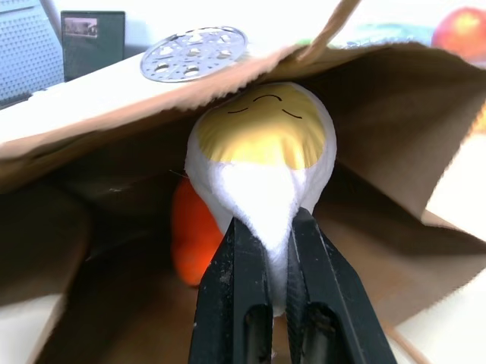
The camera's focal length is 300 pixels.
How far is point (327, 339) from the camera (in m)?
0.06
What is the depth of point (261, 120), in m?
0.09
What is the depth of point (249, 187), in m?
0.08
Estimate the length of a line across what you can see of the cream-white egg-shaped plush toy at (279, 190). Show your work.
Physical size ≈ 4.6 cm
Edge pixels: (220, 228), (335, 155)
Apparent size = √((335 - 220)² + (228 - 155)²) = 136 px
